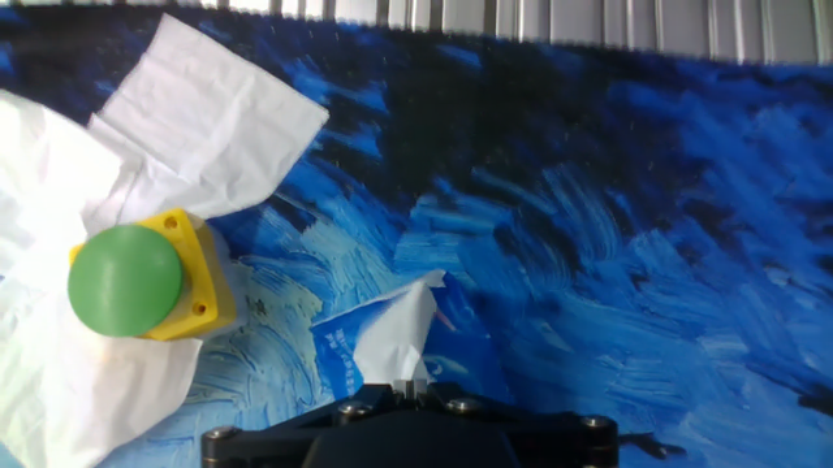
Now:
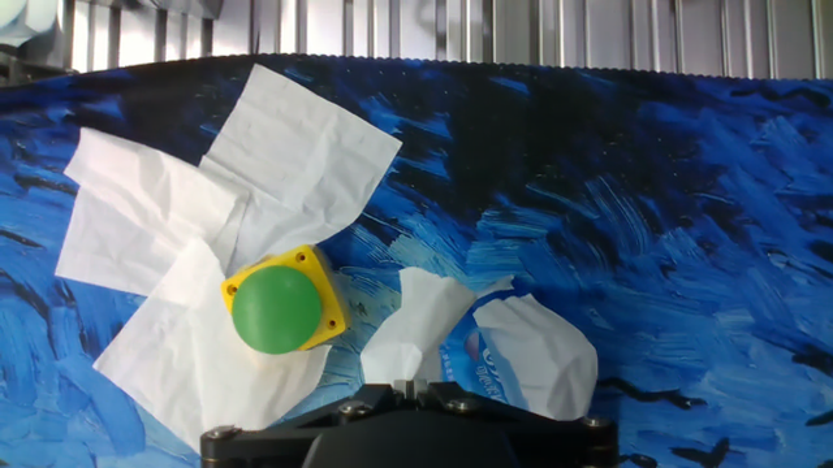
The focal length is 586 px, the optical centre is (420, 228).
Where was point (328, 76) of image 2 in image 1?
[249, 33]
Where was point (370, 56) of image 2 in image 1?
[300, 14]
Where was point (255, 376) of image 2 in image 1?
[98, 371]
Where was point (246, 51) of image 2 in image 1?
[160, 4]
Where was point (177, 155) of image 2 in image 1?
[65, 113]
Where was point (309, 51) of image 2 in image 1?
[229, 4]
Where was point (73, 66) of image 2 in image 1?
out of view
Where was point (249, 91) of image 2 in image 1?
[155, 46]
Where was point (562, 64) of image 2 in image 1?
[522, 36]
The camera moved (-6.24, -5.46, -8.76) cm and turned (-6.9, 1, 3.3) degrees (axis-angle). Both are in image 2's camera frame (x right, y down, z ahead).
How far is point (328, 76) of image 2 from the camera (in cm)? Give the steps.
Same point in image 1: (249, 33)
Lens distortion: small
With the camera's turn undone = (249, 33) rotated by (6.9, -1, -3.3) degrees = (216, -39)
Shift in y = -39 - 76 = -115 px
Pixels from centre = -39 - 228 = -267 px
Depth = (focal length * move down - pixels from centre * move ahead) / shift = (586 * (-5.46) - (-267) * (-8.76)) / (-115) = (-3199.56 - 2338.92) / (-115) = -5538.48 / (-115) = 48.2 cm
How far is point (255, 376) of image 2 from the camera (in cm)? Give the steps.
Same point in image 1: (98, 371)
Lens distortion: small
With the camera's turn undone = (98, 371) rotated by (6.9, -1, -3.3) degrees = (99, 317)
Shift in x = 99 - 255 = -156 px
Pixels from centre = 99 - 420 = -321 px
Depth = (focal length * move right - pixels from centre * move ahead) / shift = (586 * (-6.24) - (-321) * (-8.76)) / (-156) = (-3656.64 - 2811.96) / (-156) = -6468.6 / (-156) = 41.5 cm
